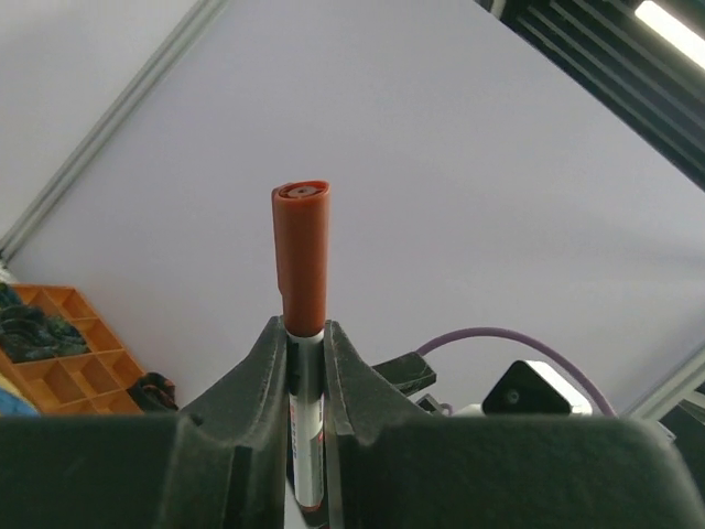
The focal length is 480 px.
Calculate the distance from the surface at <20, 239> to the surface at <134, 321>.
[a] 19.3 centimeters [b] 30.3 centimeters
b
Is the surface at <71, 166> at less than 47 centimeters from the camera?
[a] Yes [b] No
b
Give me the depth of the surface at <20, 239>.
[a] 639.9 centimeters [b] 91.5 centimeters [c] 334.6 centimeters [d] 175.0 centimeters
b
